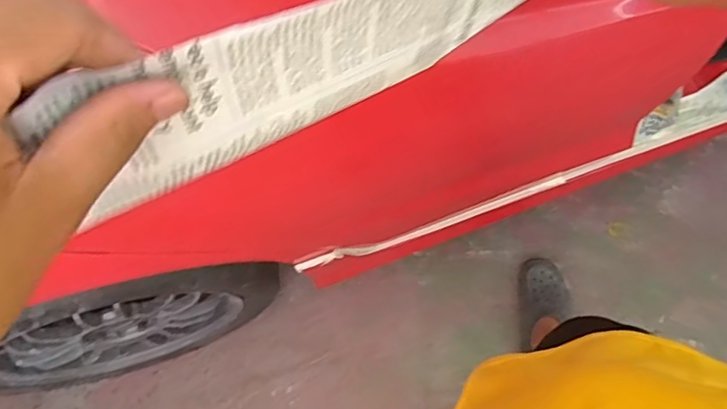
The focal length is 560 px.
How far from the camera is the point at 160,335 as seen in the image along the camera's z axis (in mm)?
1231

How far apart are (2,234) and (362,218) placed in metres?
0.97

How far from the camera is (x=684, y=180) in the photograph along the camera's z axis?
1.39 meters

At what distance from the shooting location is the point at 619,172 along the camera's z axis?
4.571ft

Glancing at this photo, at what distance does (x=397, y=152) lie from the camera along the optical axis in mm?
1120

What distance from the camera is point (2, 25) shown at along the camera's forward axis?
0.487 feet

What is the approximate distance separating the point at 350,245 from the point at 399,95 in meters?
0.31

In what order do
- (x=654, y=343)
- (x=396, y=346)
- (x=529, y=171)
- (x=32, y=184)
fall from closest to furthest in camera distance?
(x=32, y=184)
(x=654, y=343)
(x=529, y=171)
(x=396, y=346)

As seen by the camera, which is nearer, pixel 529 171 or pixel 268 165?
pixel 268 165

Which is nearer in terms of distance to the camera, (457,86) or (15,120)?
(15,120)

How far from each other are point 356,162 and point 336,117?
10.1 centimetres

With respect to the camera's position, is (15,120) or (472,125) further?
(472,125)

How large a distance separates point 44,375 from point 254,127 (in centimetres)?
115.0

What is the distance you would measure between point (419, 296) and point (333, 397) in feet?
1.00

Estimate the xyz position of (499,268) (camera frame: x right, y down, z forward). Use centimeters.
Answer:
(34.3, 16.0, 137.3)

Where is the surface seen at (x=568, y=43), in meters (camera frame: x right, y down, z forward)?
(0.392, -0.307, 1.008)

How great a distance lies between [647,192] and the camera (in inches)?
54.61

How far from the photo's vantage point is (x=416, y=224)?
116.7cm

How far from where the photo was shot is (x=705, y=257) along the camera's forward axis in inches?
52.68

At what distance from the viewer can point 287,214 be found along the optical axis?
1.05 metres

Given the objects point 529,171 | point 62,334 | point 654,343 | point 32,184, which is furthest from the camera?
point 529,171

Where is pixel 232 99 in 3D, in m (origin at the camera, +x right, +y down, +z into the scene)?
(-0.053, -0.044, 0.235)

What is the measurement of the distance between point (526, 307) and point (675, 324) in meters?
0.37
